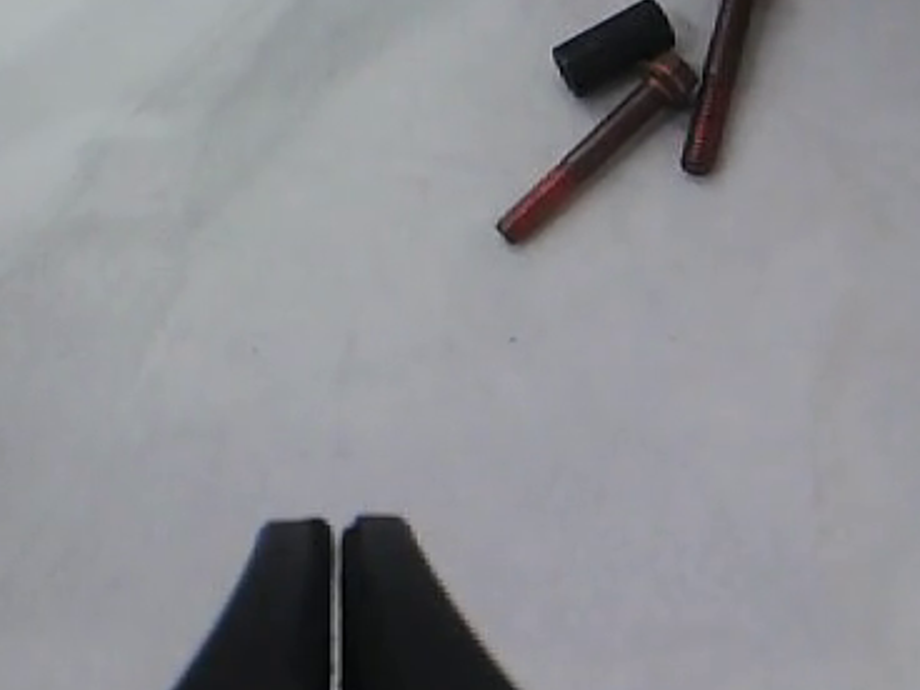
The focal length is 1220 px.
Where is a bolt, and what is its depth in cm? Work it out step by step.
Position in the image: (668, 86)
Edges: (510, 242), (686, 65)
Apparent size = sqrt((686 - 510)**2 + (242 - 65)**2) = 250 px
True size ~ 7.3 cm
Distance = focal length * true size / apparent size = 1220 * 7.3 / 250 = 35.6 cm
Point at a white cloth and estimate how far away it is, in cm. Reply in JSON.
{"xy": [41, 73], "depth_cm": 46.2}
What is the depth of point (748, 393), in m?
0.332
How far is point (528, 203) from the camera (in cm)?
36.6
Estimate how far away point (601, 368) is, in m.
0.348
